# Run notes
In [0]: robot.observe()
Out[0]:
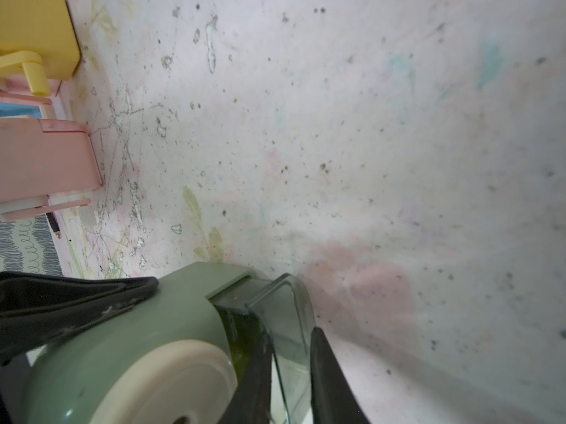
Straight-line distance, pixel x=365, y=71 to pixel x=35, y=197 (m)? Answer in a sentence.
From pixel x=365, y=71 to pixel x=35, y=197 it is 0.274m.

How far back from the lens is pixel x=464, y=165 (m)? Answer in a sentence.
Pixel x=464, y=165 appears at a camera distance of 0.064m.

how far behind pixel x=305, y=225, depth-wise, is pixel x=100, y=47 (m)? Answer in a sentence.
The depth offset of pixel x=100, y=47 relative to pixel x=305, y=225 is 0.081m.

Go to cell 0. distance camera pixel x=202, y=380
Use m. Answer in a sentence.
Pixel x=202, y=380 lies at roughly 0.085m from the camera.

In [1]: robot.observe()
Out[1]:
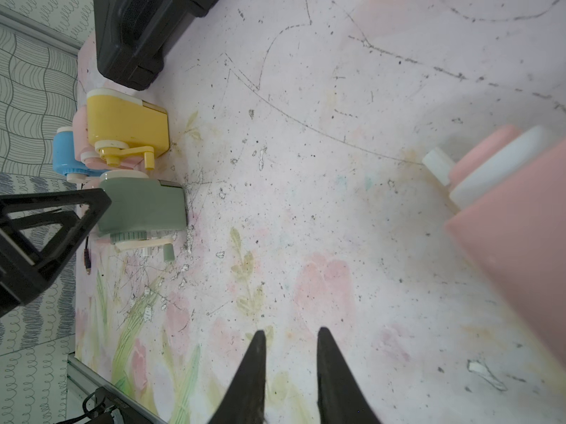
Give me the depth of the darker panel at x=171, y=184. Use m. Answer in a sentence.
In this image, the depth of the darker panel at x=171, y=184 is roughly 0.302m.

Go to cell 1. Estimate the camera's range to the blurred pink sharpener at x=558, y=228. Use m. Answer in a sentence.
As far as I can tell, the blurred pink sharpener at x=558, y=228 is 0.065m from the camera.

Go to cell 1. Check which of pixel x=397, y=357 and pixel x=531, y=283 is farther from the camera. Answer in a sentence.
Out of pixel x=397, y=357 and pixel x=531, y=283, the one further from the camera is pixel x=397, y=357.

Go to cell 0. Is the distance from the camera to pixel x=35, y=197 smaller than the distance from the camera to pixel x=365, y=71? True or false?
false

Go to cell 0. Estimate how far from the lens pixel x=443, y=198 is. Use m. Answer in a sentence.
Pixel x=443, y=198 appears at a camera distance of 0.069m.

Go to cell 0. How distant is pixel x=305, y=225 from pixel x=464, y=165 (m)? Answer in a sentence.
Measured in 3D, the distance from pixel x=464, y=165 to pixel x=305, y=225 is 0.058m.

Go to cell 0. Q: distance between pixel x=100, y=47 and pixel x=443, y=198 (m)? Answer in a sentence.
Between pixel x=100, y=47 and pixel x=443, y=198, the distance is 0.246m.

